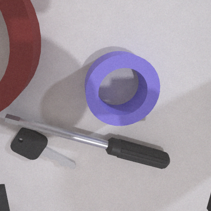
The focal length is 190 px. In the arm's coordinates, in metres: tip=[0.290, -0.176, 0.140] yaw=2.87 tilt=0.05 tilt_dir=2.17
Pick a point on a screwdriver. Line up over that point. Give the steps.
Screwdriver: at (109, 145)
Where the gripper would land: (95, 124)
Gap right in the image ≈ 0.010 m
Gap up in the image ≈ -0.013 m
Image right, in the arm's axes = (cos(yaw), sin(yaw)) = (cos(2.87), sin(2.87)) = (-0.963, 0.268)
Image up, in the arm's axes = (-sin(yaw), cos(yaw)) = (-0.268, -0.963)
Move = gap right × image right + gap up × image up = 0.010 × (-0.963, 0.268) + (-0.013) × (-0.268, -0.963) = (-0.006, 0.015) m
Target = tip + move = (0.290, -0.176) + (-0.006, 0.015) = (0.284, -0.161) m
Distance to move = √((-0.006)² + 0.015²) = 0.016 m
Lined up before the move (within 0.02 m)? 0.016 < 0.02, so yes
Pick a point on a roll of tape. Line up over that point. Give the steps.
Roll of tape: at (136, 103)
Where the gripper would land: (95, 124)
Gap right in the image ≈ 0.027 m
Gap up in the image ≈ 0.021 m
Image right, in the arm's axes = (cos(yaw), sin(yaw)) = (cos(2.87), sin(2.87)) = (-0.963, 0.268)
Image up, in the arm's axes = (-sin(yaw), cos(yaw)) = (-0.268, -0.963)
Move = gap right × image right + gap up × image up = 0.027 × (-0.963, 0.268) + 0.021 × (-0.268, -0.963) = (-0.032, -0.013) m
Target = tip + move = (0.290, -0.176) + (-0.032, -0.013) = (0.258, -0.189) m
Distance to move = √((-0.032)² + (-0.013)²) = 0.035 m
Lined up before the move (within 0.02 m)? 0.035 ≥ 0.02, so no
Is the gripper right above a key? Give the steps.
Key: at (37, 147)
Where the gripper would land: (95, 124)
Gap right in the image ≈ -0.048 m
Gap up in the image ≈ -0.018 m
Image right, in the arm's axes = (cos(yaw), sin(yaw)) = (cos(2.87), sin(2.87)) = (-0.963, 0.268)
Image up, in the arm's axes = (-sin(yaw), cos(yaw)) = (-0.268, -0.963)
Move = gap right × image right + gap up × image up = -0.048 × (-0.963, 0.268) + (-0.018) × (-0.268, -0.963) = (0.051, 0.004) m
Target = tip + move = (0.290, -0.176) + (0.051, 0.004) = (0.341, -0.172) m
Distance to move = √(0.051² + 0.004²) = 0.051 m
Lined up (within 0.02 m)? 0.051 ≥ 0.02, so no
